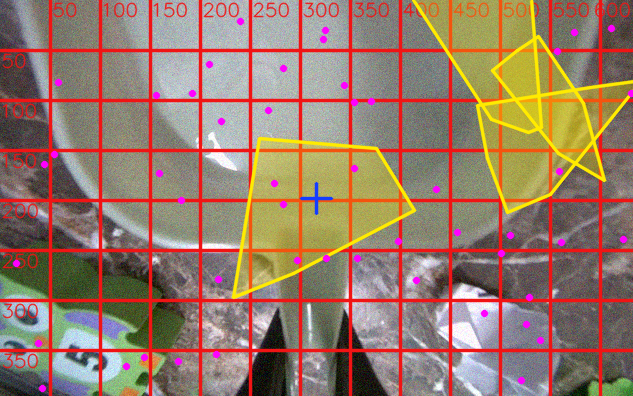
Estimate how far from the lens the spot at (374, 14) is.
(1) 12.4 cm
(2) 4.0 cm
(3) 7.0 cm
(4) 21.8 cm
3
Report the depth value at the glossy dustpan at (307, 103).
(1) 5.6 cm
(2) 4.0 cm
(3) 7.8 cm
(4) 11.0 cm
3
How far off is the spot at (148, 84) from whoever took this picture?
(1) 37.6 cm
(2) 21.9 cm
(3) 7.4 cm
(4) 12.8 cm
3
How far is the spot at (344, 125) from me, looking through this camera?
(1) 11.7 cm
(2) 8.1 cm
2
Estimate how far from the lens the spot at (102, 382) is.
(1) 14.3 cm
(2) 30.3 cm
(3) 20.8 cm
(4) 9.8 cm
4
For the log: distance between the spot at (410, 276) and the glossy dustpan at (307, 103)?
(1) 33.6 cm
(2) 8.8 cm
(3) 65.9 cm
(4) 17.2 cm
2
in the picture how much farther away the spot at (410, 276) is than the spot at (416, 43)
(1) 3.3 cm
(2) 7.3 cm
1
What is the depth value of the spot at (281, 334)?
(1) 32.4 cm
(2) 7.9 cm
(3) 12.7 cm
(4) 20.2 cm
2
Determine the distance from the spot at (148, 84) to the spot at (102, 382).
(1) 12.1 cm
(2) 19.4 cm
1
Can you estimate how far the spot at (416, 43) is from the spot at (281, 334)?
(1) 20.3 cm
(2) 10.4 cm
2
